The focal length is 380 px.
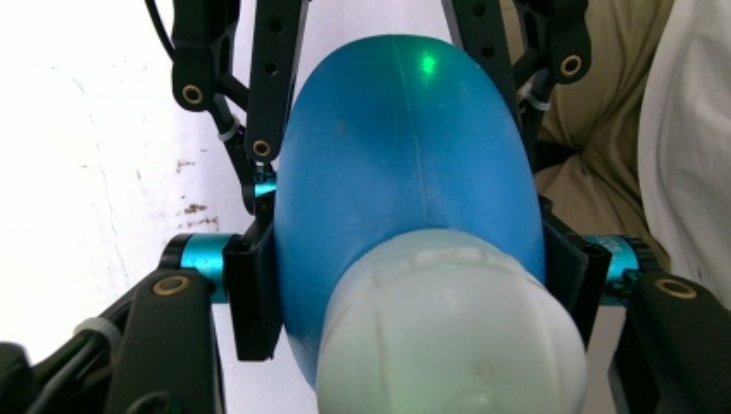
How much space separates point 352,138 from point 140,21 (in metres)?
0.27

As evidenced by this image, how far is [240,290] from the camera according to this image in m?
0.08

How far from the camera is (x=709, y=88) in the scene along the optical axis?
336mm

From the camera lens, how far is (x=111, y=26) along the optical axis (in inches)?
10.29

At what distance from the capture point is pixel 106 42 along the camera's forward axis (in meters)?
0.26

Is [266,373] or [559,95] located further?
[559,95]

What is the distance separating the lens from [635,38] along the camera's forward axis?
0.39m

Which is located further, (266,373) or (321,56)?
(266,373)

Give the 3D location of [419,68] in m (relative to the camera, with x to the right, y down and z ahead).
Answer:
(0.011, -0.028, 0.074)

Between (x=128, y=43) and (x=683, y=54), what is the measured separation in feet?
1.60

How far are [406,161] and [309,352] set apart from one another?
0.154 feet

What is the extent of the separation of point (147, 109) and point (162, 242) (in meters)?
0.10

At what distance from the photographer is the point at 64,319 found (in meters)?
0.28

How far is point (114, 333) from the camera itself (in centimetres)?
6.9

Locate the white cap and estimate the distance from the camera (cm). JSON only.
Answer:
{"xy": [449, 337], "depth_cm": 5.2}

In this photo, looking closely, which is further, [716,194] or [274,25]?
[716,194]

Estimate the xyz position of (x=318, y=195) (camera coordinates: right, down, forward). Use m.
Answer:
(-0.009, -0.002, 0.074)

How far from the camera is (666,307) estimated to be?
6.6cm
